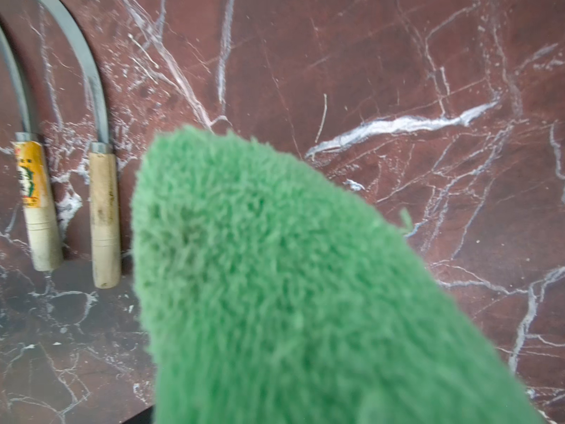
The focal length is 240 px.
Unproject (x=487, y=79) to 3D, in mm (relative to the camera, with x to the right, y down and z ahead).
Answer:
(138, -83, 164)

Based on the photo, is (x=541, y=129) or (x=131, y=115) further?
(x=131, y=115)

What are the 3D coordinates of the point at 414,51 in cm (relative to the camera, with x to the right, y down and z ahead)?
(9.2, -10.5, 16.8)

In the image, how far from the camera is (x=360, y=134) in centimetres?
18.5

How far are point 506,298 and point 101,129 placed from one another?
0.370 m

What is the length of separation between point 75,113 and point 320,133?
0.243 metres

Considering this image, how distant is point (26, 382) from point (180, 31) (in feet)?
1.628

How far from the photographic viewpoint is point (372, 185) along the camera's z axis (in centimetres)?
19.2

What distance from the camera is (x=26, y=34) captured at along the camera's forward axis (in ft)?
0.724

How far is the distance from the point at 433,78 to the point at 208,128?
176mm

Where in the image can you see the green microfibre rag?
(273, 275)

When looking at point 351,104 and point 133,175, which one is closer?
point 351,104

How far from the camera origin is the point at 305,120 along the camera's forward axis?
0.190 metres

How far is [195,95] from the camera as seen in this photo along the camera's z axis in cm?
20.3

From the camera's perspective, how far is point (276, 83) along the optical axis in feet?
0.618

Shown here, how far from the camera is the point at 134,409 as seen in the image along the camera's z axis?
1.003 ft

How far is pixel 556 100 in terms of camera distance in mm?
159
